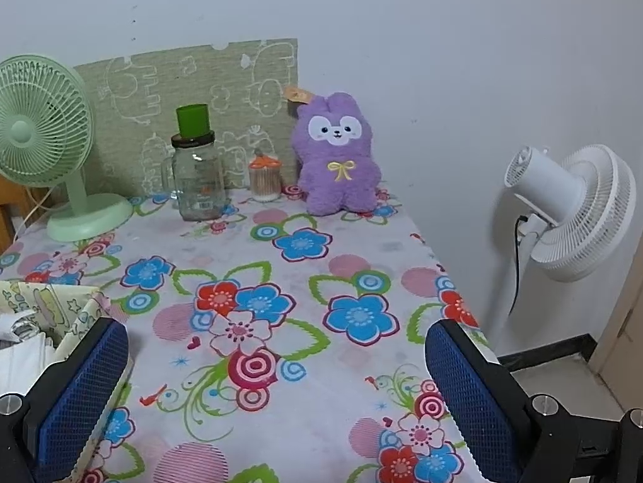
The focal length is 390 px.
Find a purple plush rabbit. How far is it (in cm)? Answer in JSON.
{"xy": [340, 177], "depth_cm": 61.4}
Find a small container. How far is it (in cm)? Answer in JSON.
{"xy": [196, 162], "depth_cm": 60.8}
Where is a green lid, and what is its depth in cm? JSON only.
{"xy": [192, 117], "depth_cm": 58.8}
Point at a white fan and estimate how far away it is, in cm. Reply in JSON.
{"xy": [581, 199], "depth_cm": 56.4}
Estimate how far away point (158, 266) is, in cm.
52.4
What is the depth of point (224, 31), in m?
0.65
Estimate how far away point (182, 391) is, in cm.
32.4
